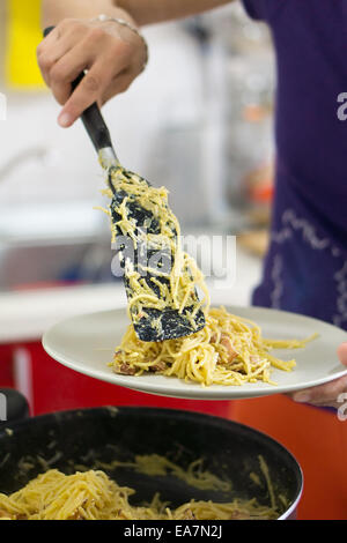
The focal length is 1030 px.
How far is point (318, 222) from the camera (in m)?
1.075
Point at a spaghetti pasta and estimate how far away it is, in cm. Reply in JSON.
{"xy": [207, 354], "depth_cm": 84.5}
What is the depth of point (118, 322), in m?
0.910
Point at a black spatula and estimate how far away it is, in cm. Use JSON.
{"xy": [141, 221], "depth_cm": 86.6}
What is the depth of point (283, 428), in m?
1.038
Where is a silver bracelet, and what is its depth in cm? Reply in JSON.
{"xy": [130, 28], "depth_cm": 97.3}
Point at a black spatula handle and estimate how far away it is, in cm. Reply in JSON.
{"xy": [91, 117], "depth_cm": 90.6}
